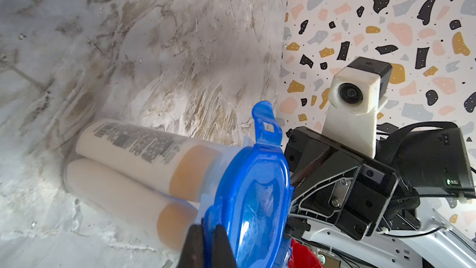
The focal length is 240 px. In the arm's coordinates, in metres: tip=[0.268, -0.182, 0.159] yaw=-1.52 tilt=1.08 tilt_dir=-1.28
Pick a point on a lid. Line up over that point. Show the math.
Lid: pixel (251, 204)
Going straight down, the gripper lands at: (24, 153)
Offset right in the image ≈ 0.038 m
Offset up in the image ≈ -0.010 m
Image right, in the arm's axes = (cos(yaw), sin(yaw)) = (cos(-1.52), sin(-1.52)) = (0.051, -0.999)
Image up, in the arm's axes = (-sin(yaw), cos(yaw)) = (0.999, 0.051)
Move = offset right × image right + offset up × image up = 0.038 × (0.051, -0.999) + (-0.010) × (0.999, 0.051) = (-0.008, -0.038) m
New position = tip + move = (0.268, -0.182) + (-0.008, -0.038) = (0.260, -0.220) m
Distance to move = √((-0.008)² + (-0.038)²) = 0.039 m
Lined up before moving (within 0.02 m)? 0.039 ≥ 0.02, so no
